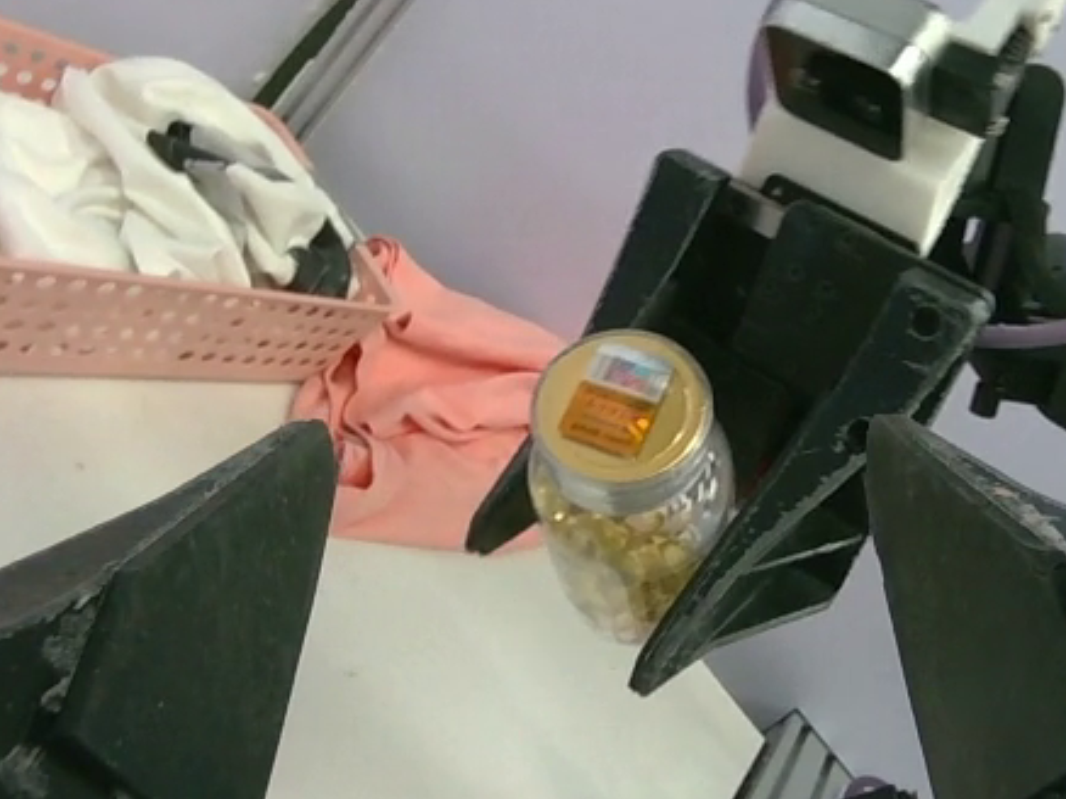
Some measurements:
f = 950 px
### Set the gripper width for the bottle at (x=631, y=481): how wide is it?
Approx. 4.6 centimeters

